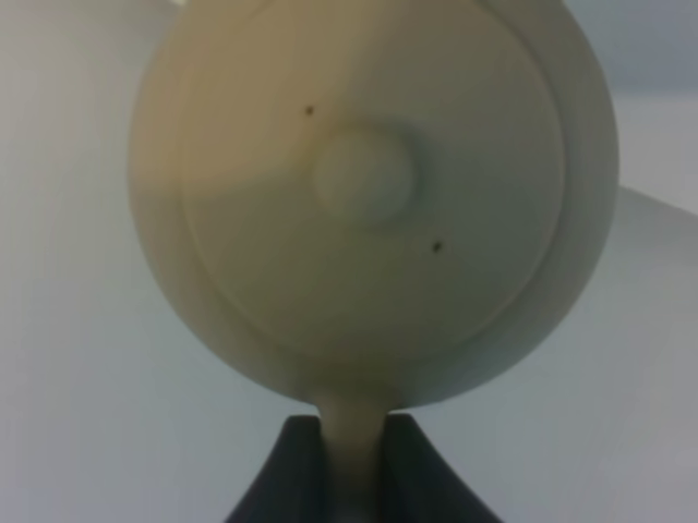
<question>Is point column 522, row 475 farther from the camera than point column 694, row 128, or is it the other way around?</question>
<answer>point column 522, row 475</answer>
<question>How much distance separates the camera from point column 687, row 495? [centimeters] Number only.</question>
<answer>30.0</answer>
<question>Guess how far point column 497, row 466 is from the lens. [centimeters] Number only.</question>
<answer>29.0</answer>
